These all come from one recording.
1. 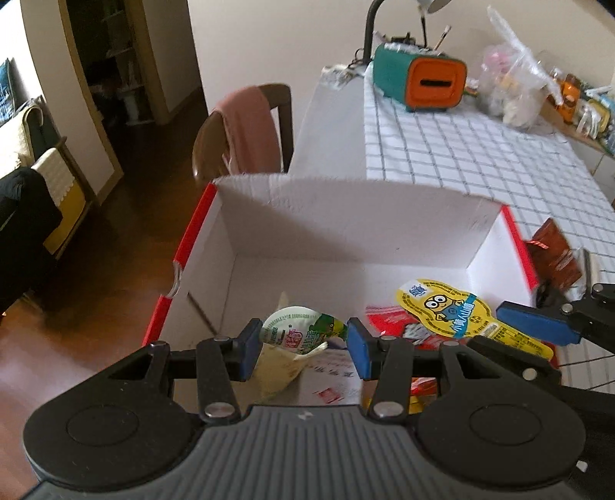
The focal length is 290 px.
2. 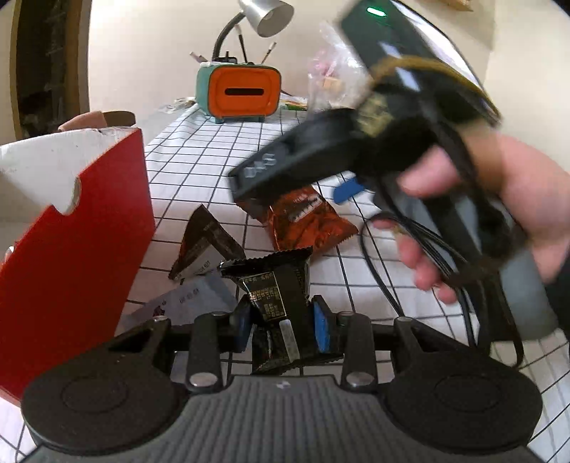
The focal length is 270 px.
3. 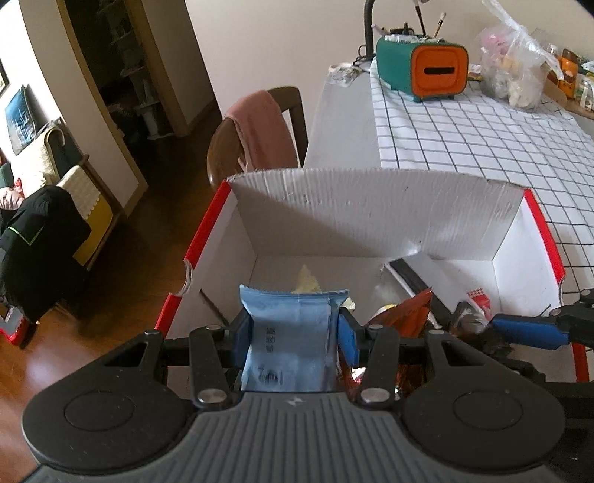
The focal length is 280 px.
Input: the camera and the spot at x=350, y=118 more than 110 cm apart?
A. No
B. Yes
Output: A. No
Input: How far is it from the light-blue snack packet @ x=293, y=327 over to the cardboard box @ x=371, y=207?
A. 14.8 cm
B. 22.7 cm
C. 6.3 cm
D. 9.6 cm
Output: A. 14.8 cm
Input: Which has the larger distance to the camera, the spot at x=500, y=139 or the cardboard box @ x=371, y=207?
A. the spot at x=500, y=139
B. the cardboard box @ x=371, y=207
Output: A. the spot at x=500, y=139
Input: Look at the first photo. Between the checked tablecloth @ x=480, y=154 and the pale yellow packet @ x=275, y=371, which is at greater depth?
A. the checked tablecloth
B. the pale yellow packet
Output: A. the checked tablecloth
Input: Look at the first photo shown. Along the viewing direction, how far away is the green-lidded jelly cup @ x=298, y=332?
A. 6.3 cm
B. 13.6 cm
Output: B. 13.6 cm
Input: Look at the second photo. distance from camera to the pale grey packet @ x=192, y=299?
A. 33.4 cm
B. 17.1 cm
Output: B. 17.1 cm
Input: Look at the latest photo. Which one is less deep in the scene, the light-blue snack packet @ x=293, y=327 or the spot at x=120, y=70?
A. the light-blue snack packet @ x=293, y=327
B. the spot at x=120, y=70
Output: A. the light-blue snack packet @ x=293, y=327
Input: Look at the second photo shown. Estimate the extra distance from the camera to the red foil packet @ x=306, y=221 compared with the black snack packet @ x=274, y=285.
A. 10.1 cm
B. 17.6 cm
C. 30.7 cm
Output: A. 10.1 cm
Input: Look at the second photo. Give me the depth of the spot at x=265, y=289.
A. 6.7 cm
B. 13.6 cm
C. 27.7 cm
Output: B. 13.6 cm
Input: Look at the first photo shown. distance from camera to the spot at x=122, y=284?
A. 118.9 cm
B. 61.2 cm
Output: A. 118.9 cm
